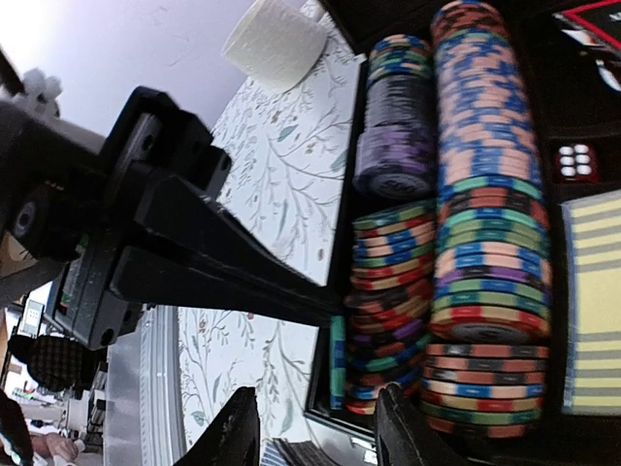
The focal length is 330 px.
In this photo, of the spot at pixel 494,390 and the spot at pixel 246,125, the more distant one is the spot at pixel 246,125.
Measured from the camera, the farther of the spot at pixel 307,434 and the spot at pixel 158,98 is the spot at pixel 307,434.
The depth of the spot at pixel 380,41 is 15.9cm.
